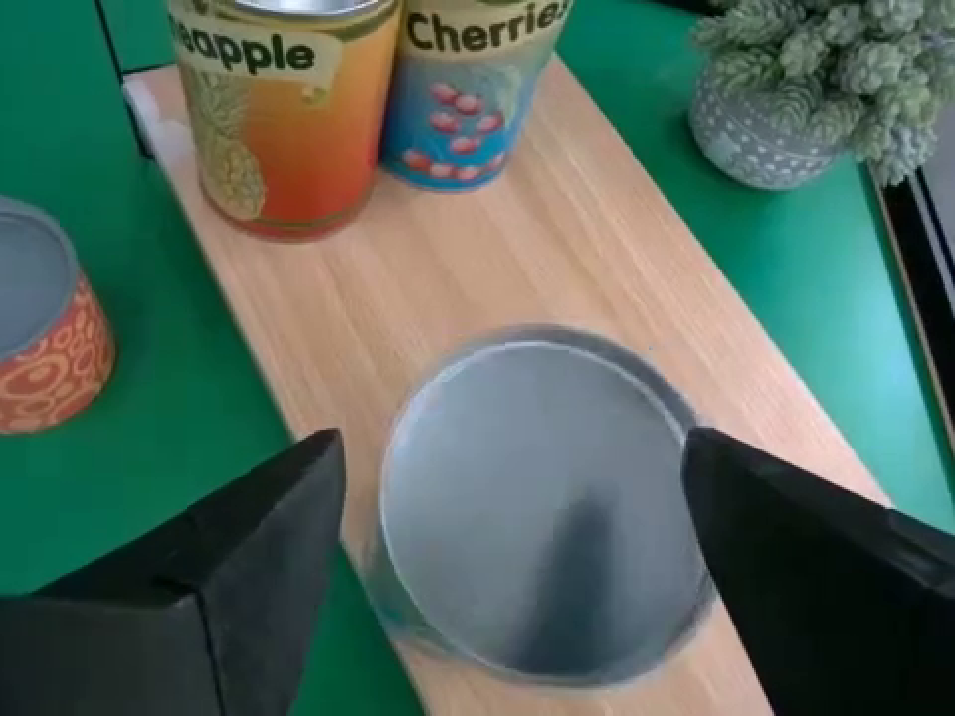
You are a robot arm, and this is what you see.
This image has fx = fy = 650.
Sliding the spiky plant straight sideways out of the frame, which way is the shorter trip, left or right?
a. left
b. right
b.
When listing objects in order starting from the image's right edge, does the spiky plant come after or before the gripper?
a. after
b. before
b.
